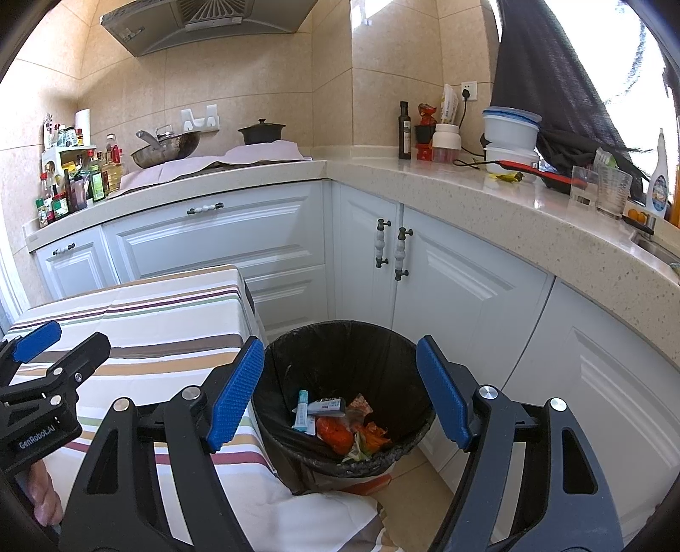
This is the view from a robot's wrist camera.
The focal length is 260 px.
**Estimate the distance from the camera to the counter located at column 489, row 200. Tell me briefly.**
Looks like 11.2 inches.

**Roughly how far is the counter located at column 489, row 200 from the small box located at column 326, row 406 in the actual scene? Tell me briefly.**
Best guess: 16.1 inches.

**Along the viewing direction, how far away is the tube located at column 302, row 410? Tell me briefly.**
Depth: 16.6 inches.

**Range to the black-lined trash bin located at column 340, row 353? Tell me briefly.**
I'd say 18.5 inches.

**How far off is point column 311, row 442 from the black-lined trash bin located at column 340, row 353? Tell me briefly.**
Roughly 6.8 inches.

